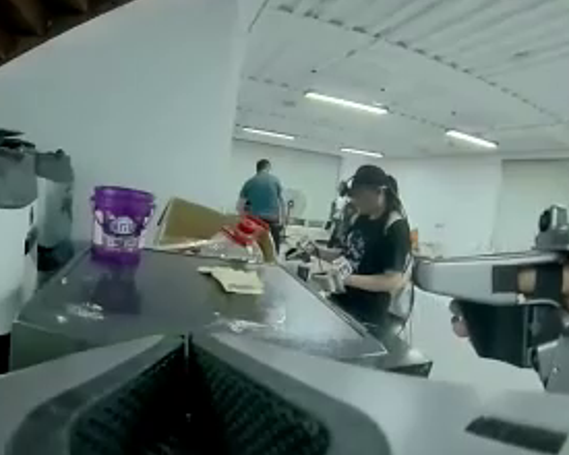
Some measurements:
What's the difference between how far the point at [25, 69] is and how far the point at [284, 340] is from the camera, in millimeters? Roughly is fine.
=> 660
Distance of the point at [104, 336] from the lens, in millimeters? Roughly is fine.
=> 371
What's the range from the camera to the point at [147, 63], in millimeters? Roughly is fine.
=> 1466
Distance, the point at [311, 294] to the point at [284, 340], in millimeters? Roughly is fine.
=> 271
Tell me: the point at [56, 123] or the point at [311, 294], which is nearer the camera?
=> point at [311, 294]
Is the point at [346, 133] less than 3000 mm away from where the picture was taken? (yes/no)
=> no
